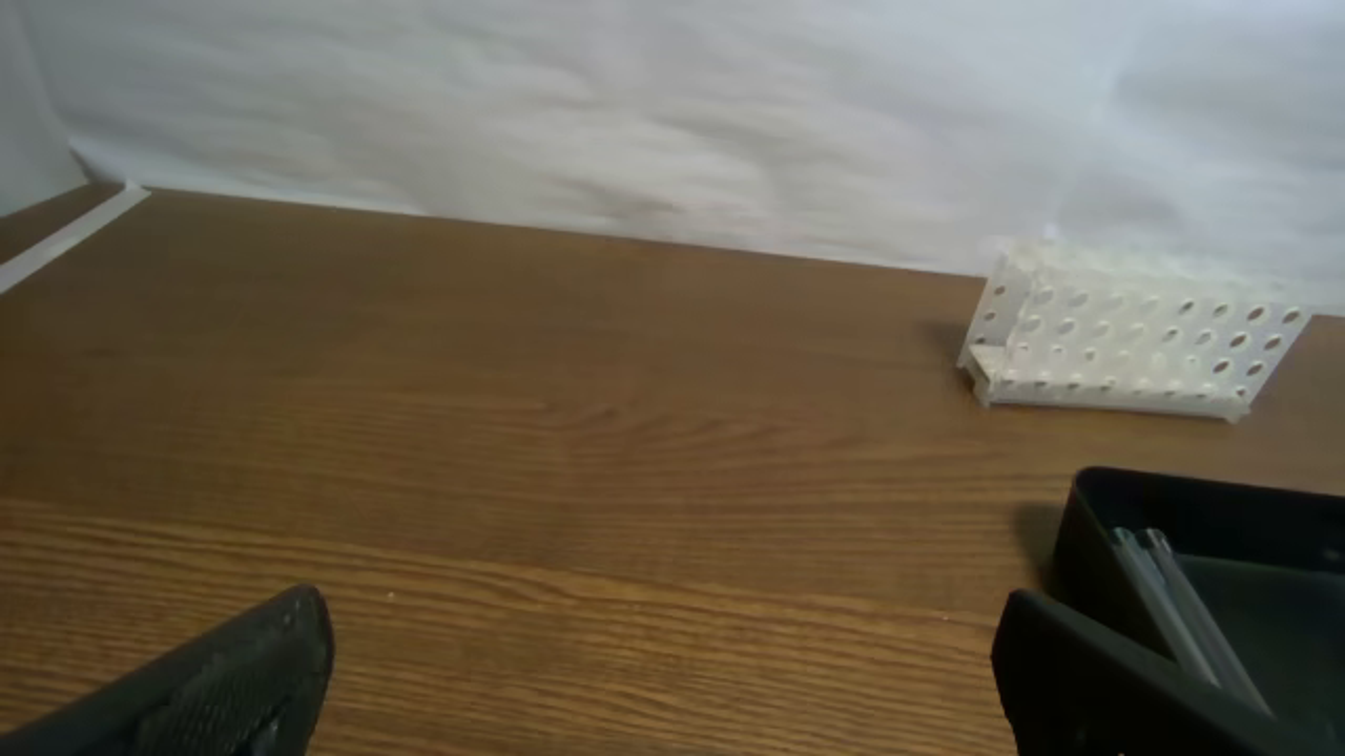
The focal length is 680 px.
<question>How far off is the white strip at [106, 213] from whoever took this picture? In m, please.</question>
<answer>Around 0.568 m.</answer>
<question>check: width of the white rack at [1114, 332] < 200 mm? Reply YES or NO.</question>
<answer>YES.</answer>
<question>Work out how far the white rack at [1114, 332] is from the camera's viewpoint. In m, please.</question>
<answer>Around 0.427 m.</answer>
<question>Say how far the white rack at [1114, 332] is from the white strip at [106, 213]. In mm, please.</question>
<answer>Around 775 mm.</answer>
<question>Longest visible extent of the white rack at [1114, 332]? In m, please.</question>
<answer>Around 0.196 m.</answer>
